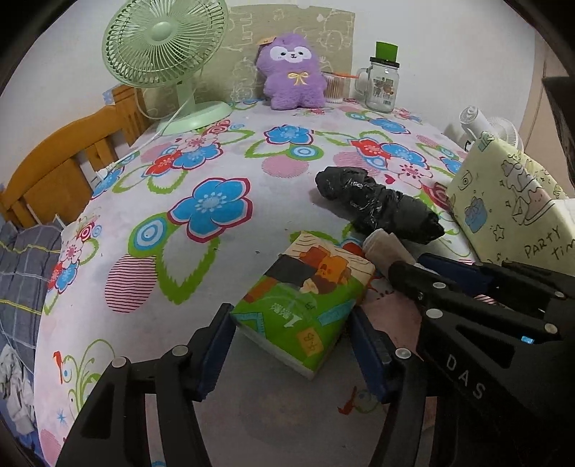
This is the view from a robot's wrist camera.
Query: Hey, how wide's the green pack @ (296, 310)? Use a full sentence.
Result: The breadth of the green pack @ (296, 310) is about 1.9in.
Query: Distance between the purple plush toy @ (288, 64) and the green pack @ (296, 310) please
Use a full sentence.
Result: The green pack @ (296, 310) lies at a distance from the purple plush toy @ (288, 64) of about 18.6in.
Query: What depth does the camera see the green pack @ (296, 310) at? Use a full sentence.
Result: The estimated depth of the green pack @ (296, 310) from the camera is 4.1in.
